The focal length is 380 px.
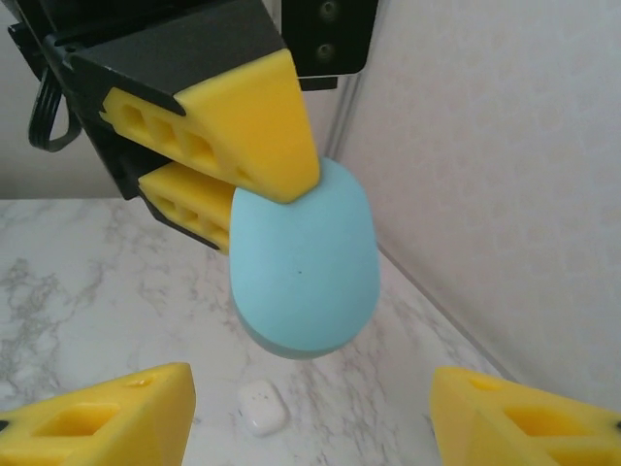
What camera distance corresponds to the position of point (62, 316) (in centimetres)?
45.7

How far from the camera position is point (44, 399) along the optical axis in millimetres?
373

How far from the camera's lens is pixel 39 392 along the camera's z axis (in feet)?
1.24

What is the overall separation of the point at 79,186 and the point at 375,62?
637mm

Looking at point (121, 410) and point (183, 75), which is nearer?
point (121, 410)

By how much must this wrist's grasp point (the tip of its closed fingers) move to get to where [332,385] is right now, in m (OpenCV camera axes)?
(0.026, 0.149, 0.378)

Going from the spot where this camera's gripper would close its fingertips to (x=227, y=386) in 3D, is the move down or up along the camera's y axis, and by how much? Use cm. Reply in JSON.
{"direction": "down", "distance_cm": 13.6}

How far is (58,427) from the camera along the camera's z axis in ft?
0.22

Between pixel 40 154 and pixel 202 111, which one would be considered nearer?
pixel 202 111

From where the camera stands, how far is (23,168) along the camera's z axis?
0.65 meters

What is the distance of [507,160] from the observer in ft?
1.85

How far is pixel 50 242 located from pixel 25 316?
151mm

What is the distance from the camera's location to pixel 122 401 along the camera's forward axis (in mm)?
70

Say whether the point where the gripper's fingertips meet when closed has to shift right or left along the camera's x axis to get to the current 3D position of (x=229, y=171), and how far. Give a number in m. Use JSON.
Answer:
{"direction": "left", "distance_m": 0.022}

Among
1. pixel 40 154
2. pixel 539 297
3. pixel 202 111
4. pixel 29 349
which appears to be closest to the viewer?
pixel 202 111

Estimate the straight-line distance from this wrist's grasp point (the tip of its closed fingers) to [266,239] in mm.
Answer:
37

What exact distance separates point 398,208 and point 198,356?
1.594 ft

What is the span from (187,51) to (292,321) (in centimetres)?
7.3

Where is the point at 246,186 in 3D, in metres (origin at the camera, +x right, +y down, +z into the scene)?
(-0.017, -0.013, 0.102)

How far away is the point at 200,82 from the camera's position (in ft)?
0.30

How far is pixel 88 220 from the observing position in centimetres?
62.1

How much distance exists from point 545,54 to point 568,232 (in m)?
0.24

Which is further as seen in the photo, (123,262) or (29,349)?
(123,262)

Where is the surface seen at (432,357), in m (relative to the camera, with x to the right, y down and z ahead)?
(0.177, 0.177, 0.555)

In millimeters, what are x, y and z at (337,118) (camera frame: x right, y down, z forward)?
(61, -271, 886)

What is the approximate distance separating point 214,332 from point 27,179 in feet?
1.52

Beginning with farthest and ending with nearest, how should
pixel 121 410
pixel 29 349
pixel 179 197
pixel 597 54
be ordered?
1. pixel 597 54
2. pixel 29 349
3. pixel 179 197
4. pixel 121 410
